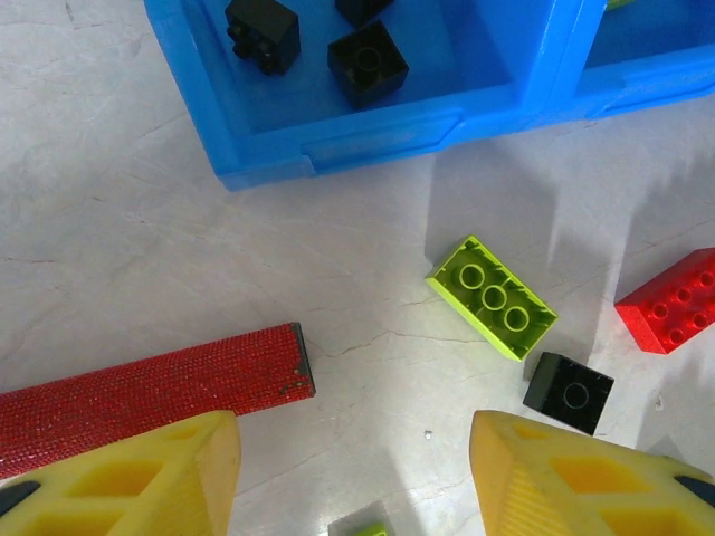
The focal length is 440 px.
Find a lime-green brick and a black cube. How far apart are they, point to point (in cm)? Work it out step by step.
Lime-green brick: at (473, 279), depth ≈ 23.2 cm
Black cube: at (566, 391), depth ≈ 22.4 cm
Difference across the image ≈ 7.4 cm
Depth difference = 23.2 - 22.4 = 0.8 cm
Distance = √(difference across the image² + depth difference²) = √(7.4² + 0.8²) = 7.4 cm
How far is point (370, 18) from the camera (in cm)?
24.9
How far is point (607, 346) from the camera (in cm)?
25.1
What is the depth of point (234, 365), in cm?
20.1
